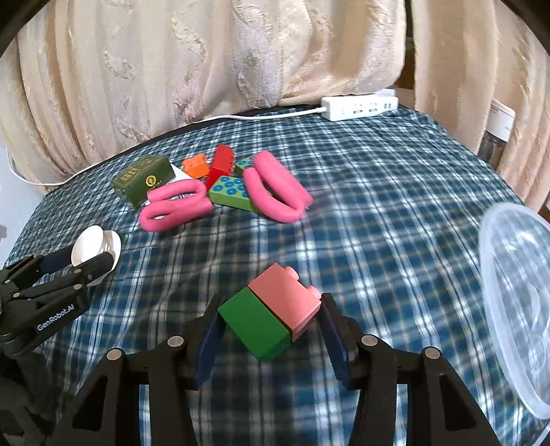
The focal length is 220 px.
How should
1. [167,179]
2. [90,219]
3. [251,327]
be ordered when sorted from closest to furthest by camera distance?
[251,327], [167,179], [90,219]

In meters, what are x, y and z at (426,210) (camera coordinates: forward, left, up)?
(0.185, -0.152, 0.016)

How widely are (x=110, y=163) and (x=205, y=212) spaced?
1.417ft

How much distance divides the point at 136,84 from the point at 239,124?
0.273 meters

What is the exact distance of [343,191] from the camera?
0.710 ft

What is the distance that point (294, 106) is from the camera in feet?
1.434

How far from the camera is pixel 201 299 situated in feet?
0.495

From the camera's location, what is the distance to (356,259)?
0.160 metres

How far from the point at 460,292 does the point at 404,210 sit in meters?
0.096

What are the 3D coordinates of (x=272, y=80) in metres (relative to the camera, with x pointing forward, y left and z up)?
(0.360, 0.005, 0.276)

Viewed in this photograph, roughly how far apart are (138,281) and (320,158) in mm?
250

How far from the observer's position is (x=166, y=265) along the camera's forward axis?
17.9 cm

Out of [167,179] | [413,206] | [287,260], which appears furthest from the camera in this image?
[167,179]

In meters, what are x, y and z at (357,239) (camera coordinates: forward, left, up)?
(0.173, -0.068, -0.013)

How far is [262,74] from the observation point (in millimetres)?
349

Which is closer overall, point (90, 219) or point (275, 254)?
point (275, 254)

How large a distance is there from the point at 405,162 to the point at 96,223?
0.449 meters

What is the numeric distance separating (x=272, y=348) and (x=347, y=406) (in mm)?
66

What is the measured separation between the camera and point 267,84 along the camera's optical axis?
1.212 feet

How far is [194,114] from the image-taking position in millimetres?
441

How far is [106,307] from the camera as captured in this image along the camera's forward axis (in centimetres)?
15.0

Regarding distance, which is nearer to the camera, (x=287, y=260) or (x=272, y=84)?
(x=287, y=260)

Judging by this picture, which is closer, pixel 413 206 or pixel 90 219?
pixel 413 206
